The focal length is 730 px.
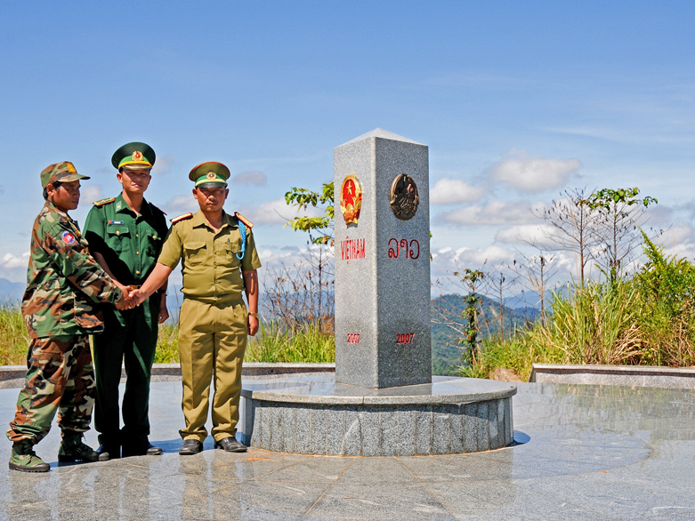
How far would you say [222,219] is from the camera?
5935mm

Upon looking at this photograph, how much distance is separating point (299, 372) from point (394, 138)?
216 inches

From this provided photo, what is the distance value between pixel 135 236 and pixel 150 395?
4433mm

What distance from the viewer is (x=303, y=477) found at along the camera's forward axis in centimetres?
497

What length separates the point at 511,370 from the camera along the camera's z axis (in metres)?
12.1

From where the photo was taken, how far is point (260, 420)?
602 cm

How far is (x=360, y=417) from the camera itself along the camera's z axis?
5.67 meters

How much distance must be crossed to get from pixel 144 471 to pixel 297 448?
1229 mm

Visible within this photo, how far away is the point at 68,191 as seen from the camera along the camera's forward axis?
17.7 ft

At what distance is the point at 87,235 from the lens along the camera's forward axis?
5.61m

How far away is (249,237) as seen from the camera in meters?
5.99

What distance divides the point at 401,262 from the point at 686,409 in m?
3.99

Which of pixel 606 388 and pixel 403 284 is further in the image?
pixel 606 388

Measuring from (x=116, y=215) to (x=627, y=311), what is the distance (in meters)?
8.57

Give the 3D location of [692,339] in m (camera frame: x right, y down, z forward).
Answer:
(5.24, 1.20, 11.08)

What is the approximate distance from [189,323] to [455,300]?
34.2 ft

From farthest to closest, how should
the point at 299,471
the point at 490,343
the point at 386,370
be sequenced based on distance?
the point at 490,343, the point at 386,370, the point at 299,471

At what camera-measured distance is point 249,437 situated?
6153 millimetres

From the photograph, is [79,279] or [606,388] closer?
[79,279]

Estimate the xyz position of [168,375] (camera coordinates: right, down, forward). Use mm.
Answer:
(-2753, 1774, 11278)

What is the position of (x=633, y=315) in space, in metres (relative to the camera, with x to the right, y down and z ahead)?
(4.46, 0.85, 11.38)

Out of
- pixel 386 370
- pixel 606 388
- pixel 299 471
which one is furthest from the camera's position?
pixel 606 388
